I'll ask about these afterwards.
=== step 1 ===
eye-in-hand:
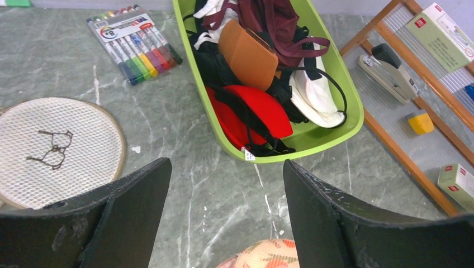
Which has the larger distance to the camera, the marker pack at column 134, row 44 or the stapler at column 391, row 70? The stapler.
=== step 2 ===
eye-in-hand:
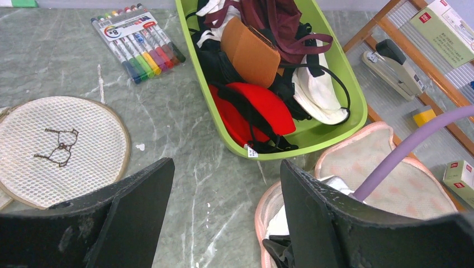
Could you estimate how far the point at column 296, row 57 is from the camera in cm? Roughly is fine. Around 38 cm.
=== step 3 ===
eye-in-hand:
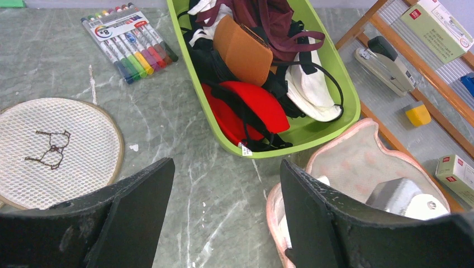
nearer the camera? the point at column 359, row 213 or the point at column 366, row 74 The point at column 359, row 213.
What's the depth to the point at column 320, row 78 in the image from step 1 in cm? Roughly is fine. Around 35 cm.
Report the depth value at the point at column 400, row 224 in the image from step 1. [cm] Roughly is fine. Around 4 cm.
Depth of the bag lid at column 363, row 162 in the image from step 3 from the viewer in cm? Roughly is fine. Around 48 cm.
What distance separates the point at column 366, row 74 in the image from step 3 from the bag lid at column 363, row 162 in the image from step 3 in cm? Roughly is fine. Around 22 cm.
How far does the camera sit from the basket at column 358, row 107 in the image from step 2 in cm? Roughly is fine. Around 42 cm.
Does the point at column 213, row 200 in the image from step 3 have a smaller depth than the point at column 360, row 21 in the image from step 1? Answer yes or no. Yes.
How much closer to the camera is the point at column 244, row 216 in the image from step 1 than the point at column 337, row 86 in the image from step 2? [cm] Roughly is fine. 8 cm.
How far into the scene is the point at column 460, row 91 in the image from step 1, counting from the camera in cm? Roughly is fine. Around 40 cm.
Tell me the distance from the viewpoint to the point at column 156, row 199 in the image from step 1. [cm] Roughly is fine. Around 12 cm.
